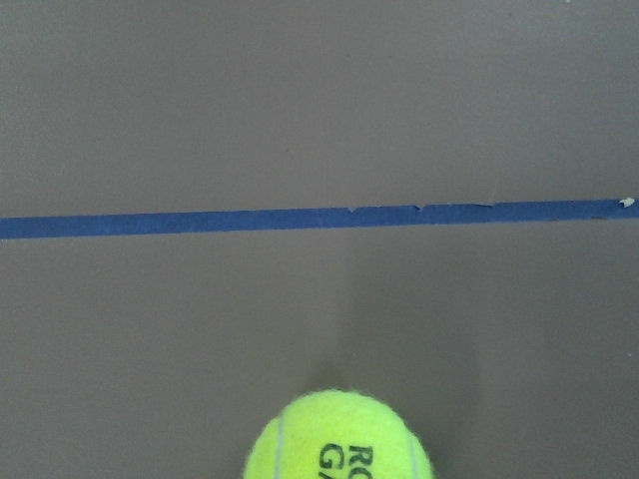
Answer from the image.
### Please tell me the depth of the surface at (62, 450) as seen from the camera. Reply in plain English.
Roughly 205 millimetres from the viewpoint.

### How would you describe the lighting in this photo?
The lighting is rather dim and soft, with only faint shadows on the surface.

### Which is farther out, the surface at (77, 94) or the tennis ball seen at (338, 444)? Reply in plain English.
The surface at (77, 94) is the more distant one.

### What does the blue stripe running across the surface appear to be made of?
It appears to be made of adhesive tape.

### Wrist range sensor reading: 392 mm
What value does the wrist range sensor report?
It reports 392 mm.

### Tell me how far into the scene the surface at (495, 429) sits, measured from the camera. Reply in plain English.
About 212 millimetres.

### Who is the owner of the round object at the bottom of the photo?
The photo cannot show that.

